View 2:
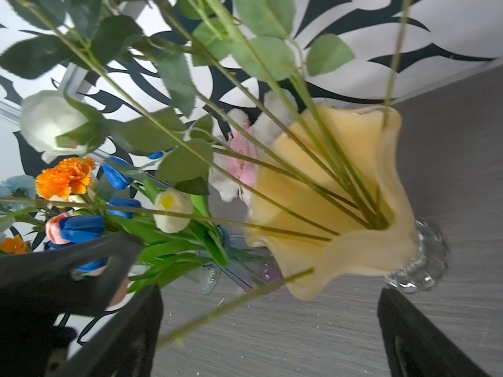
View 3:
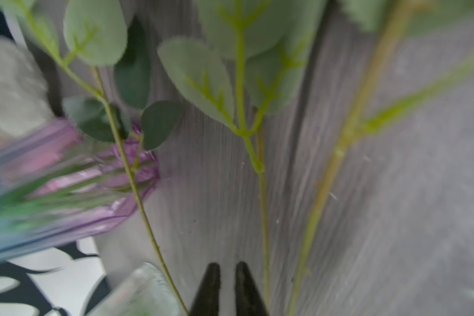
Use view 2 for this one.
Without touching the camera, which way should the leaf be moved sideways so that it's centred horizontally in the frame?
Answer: left
